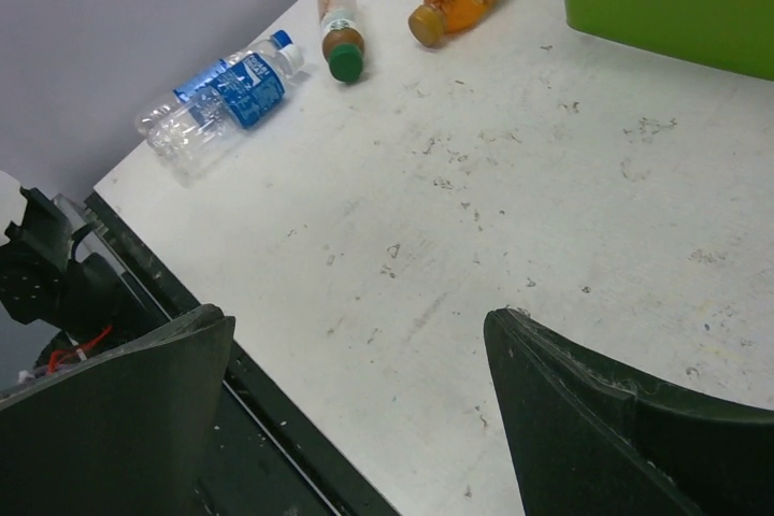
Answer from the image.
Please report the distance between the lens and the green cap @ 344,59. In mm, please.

I'd say 534 mm.

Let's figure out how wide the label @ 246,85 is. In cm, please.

Best guess: 6.9 cm.

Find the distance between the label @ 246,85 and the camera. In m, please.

Close to 0.554 m.

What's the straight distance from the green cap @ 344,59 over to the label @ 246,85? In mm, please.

Around 121 mm.

